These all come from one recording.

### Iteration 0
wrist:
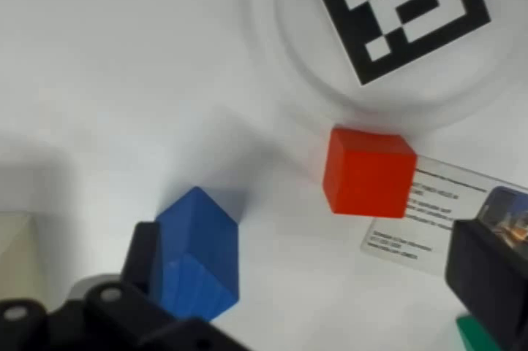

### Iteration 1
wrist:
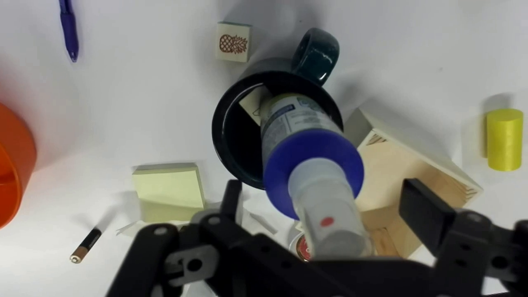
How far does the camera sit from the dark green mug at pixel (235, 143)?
Seen from the camera, the dark green mug at pixel (235, 143) lies at a depth of 26.2 centimeters.
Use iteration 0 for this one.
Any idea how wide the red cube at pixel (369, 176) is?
For the red cube at pixel (369, 176), the width is 3.6 centimeters.
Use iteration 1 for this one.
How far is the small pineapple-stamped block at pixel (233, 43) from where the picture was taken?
The z-distance from the camera to the small pineapple-stamped block at pixel (233, 43) is 27.0 centimeters.
